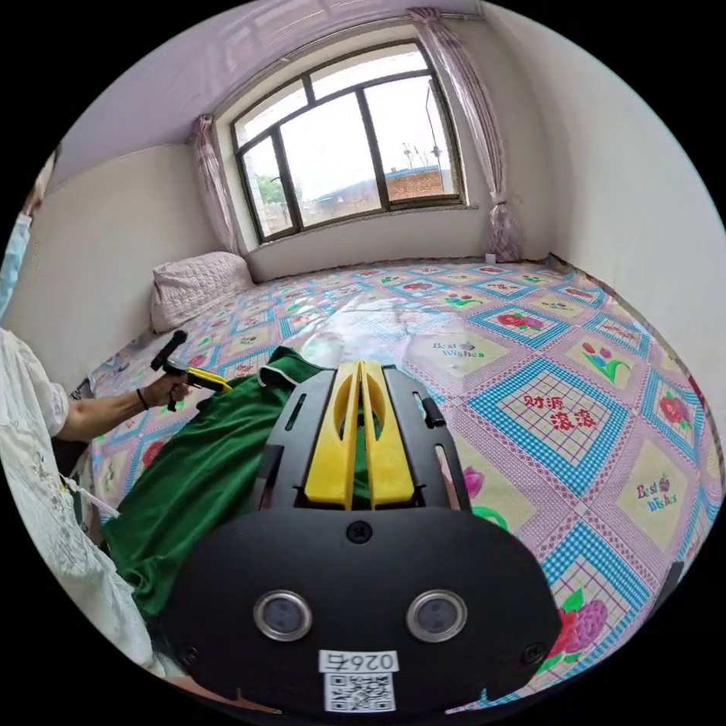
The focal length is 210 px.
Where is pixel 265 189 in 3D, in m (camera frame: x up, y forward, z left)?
(2.273, 2.125, 1.276)

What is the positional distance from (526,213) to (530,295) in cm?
108.1

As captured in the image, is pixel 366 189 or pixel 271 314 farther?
pixel 366 189

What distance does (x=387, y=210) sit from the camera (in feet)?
6.064

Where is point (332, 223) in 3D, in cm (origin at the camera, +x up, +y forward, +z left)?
(153.2, 207.9, 33.6)

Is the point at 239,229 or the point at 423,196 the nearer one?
the point at 423,196

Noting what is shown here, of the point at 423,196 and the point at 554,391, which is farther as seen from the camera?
the point at 423,196

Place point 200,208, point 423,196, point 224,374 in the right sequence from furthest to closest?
1. point 200,208
2. point 423,196
3. point 224,374

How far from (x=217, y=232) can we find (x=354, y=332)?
2930mm

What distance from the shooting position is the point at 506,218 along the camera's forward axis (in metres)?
1.228

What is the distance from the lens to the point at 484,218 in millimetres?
1406

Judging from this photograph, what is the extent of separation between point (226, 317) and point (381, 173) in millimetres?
1986

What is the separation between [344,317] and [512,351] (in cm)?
68.0

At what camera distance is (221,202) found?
195.9cm

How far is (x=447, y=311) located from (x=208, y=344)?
1303mm

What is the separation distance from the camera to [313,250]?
2170mm

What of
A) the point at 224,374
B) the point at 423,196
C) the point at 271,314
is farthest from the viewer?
the point at 423,196

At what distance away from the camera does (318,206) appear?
209.0 cm

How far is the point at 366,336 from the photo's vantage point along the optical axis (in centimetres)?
76.4

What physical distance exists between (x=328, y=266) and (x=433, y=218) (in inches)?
47.54

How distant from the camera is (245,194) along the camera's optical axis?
2.169 m

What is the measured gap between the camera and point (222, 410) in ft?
1.719

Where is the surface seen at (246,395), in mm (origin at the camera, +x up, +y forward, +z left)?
(-90, 552, 329)
